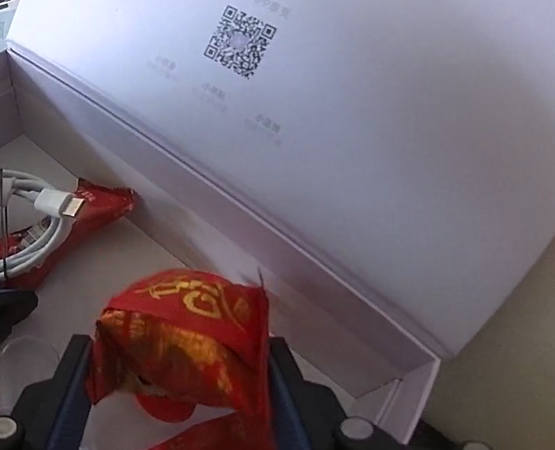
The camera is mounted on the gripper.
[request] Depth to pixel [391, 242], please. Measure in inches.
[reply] 4.9 in from the camera.
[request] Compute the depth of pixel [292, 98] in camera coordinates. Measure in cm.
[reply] Roughly 12.4 cm.
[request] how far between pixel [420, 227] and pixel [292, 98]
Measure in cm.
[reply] approx 5.3 cm
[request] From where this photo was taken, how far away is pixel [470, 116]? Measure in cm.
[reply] It's roughly 10.9 cm from the lens.
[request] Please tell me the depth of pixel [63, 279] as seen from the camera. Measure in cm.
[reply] 16.0 cm from the camera.
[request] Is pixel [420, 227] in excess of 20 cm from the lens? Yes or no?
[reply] No
